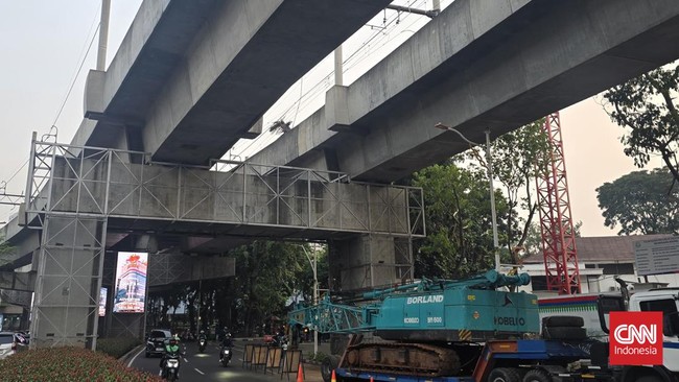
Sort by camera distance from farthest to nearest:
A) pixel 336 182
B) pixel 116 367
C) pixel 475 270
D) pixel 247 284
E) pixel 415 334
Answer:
1. pixel 247 284
2. pixel 475 270
3. pixel 336 182
4. pixel 415 334
5. pixel 116 367

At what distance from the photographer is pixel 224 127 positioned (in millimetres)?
19125

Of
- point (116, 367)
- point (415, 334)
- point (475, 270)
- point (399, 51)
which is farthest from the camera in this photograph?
point (475, 270)

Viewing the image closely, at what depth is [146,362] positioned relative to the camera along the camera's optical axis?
30.0 metres

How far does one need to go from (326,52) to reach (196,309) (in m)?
70.5

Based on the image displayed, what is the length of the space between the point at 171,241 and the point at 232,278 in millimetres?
11116

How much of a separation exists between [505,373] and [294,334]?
1327 inches

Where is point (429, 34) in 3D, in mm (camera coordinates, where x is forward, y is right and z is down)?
(16844, 2774, -4795)

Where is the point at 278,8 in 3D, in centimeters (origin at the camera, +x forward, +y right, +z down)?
(1210, -135, -402)

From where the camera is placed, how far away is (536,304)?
14.6 metres

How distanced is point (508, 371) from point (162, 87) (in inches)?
579

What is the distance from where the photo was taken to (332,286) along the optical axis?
29188 millimetres

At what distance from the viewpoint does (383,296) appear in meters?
16.6

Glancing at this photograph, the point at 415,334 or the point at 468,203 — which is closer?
the point at 415,334

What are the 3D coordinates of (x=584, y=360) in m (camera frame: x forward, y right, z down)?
(14.33, 6.40, 4.43)

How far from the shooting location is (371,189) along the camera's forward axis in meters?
26.7

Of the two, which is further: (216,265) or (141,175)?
(216,265)

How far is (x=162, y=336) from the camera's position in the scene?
34.4 m

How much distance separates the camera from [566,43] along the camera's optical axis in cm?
1380

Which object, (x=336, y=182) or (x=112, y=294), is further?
(x=112, y=294)

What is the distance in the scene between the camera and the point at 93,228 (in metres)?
22.6

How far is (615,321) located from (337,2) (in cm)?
826

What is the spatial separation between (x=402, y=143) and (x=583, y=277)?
41958mm
